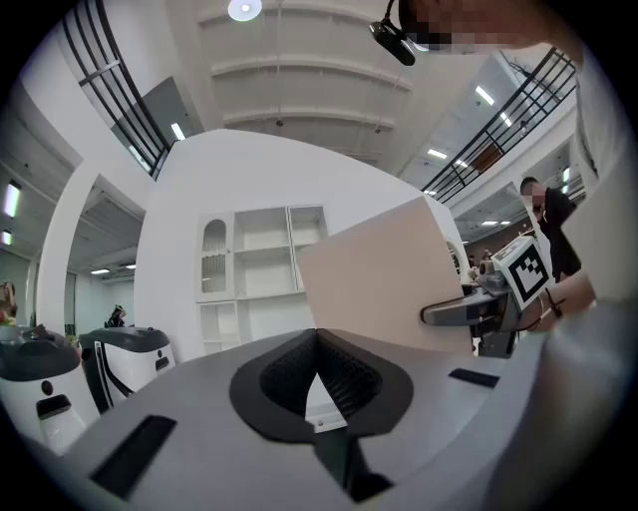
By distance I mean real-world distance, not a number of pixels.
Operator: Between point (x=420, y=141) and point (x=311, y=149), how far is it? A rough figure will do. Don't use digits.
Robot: Four hundred eleven centimetres.
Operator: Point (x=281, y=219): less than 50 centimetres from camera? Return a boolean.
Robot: False
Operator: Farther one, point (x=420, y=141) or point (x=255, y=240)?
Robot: Point (x=420, y=141).
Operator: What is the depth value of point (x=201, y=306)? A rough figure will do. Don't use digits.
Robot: Eighty centimetres.
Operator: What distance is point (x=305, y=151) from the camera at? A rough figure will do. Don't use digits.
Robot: One hundred fifty-five centimetres.
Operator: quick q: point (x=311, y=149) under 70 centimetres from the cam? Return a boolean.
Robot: False
